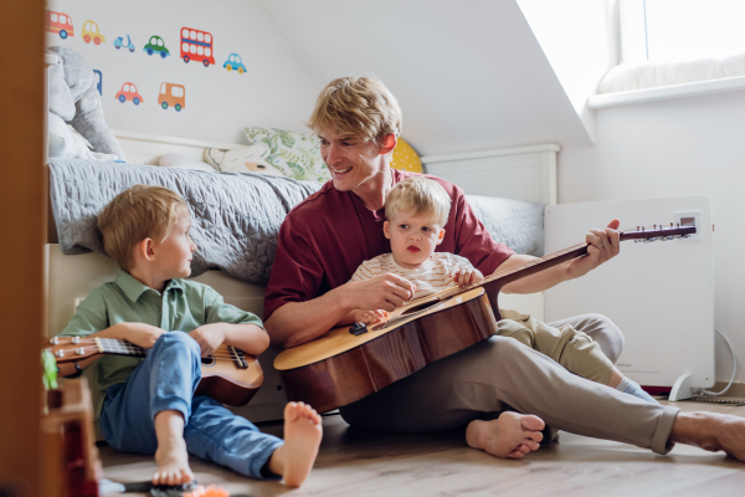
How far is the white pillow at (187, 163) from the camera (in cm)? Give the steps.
Opposite edges: (158, 162), (214, 168)
True size ≈ 21.4 cm
Size in the image = sqrt((214 - 158)^2 + (168 - 162)^2) = 56 px
Focal length ≈ 670 px
Depth = focal length * true size / size in the image = 670 * 21.4 / 56 = 256.0 cm
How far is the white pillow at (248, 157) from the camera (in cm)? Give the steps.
Opposite edges: (207, 162), (276, 167)
True size ≈ 29.0 cm
Size in the image = sqrt((276 - 207)^2 + (167 - 162)^2) = 69 px
Depth = focal length * true size / size in the image = 670 * 29.0 / 69 = 281.6 cm
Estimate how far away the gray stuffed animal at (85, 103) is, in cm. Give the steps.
Opposite edges: (55, 46), (94, 151)
True size ≈ 37.4 cm
Size in the image = sqrt((94 - 55)^2 + (151 - 46)^2) = 112 px
Depth = focal length * true size / size in the image = 670 * 37.4 / 112 = 223.7 cm
